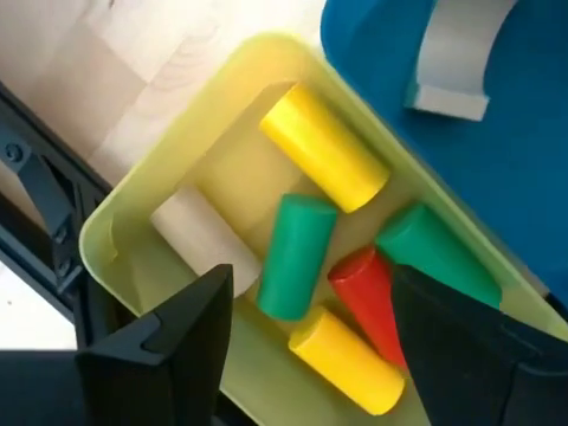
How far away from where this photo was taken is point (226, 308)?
0.304ft

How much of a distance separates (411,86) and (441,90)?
0.019m

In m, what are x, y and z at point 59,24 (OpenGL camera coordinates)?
(-0.120, 0.101, -0.199)

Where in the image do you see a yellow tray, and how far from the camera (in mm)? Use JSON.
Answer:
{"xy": [127, 213], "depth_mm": 179}

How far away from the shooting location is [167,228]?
0.628 ft

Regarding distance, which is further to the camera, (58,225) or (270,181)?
(270,181)

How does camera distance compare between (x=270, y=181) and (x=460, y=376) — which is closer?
(x=460, y=376)

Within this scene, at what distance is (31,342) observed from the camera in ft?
0.840

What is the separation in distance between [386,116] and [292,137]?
54mm

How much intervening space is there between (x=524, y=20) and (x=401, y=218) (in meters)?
0.105

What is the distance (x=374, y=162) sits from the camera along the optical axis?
0.179 metres

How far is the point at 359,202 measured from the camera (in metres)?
0.179

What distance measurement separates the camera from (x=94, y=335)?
14.9 cm

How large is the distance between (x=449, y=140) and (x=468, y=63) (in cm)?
3.9

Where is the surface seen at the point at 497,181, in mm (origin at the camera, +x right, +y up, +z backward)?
(109, 16, -200)

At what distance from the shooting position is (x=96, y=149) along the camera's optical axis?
0.706ft

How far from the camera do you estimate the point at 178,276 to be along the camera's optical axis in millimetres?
204

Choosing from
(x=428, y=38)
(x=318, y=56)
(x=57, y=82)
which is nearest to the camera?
(x=318, y=56)
